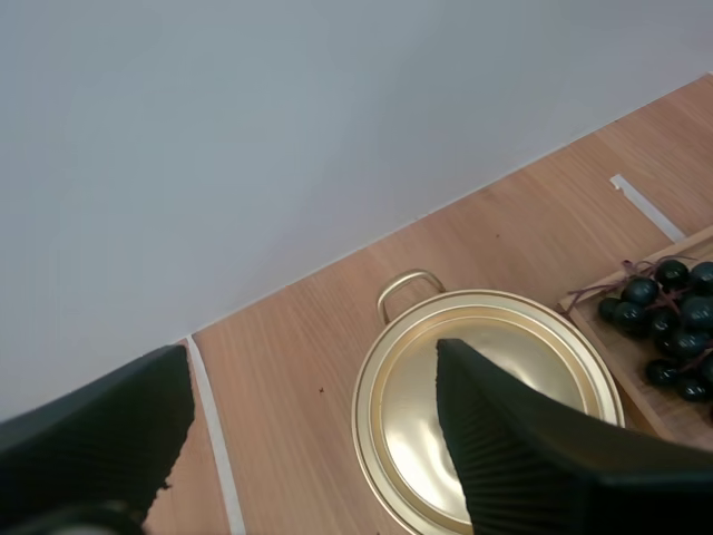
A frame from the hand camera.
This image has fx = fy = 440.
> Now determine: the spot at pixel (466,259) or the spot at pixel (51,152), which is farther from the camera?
The spot at pixel (466,259)
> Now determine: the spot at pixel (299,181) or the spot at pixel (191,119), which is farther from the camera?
The spot at pixel (299,181)
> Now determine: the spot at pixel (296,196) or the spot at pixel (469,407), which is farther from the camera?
The spot at pixel (296,196)
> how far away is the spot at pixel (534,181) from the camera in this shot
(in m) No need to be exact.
Approx. 0.44 m
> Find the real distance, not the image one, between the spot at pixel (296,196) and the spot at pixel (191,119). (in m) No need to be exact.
Approx. 0.11 m
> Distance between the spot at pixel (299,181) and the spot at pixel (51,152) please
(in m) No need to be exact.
Approx. 0.16 m
